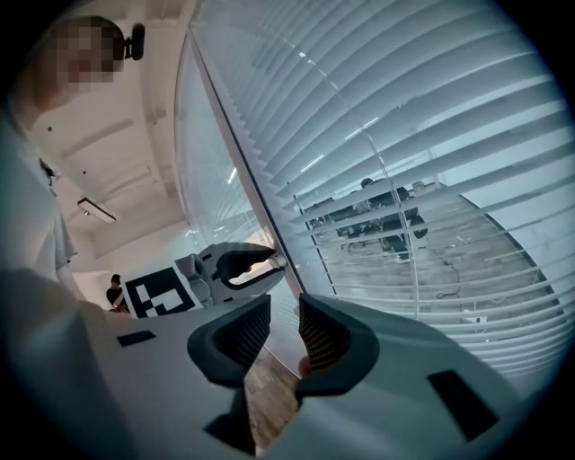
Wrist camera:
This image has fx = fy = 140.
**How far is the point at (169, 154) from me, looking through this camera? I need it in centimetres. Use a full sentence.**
Looking through the camera, the point at (169, 154) is about 207.9 cm away.

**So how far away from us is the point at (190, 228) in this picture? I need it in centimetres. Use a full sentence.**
The distance from the camera to the point at (190, 228) is 352.1 cm.

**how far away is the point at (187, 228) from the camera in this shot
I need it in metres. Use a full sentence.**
Along the camera's viewing axis, the point at (187, 228) is 3.483 m out.

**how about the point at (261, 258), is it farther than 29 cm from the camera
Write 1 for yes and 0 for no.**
0

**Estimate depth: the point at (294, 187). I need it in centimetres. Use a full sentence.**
The distance from the camera to the point at (294, 187) is 18.3 cm.

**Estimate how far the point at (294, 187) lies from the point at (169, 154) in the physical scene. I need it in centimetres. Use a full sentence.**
Taking depth into account, the point at (169, 154) and the point at (294, 187) are 337.6 cm apart.

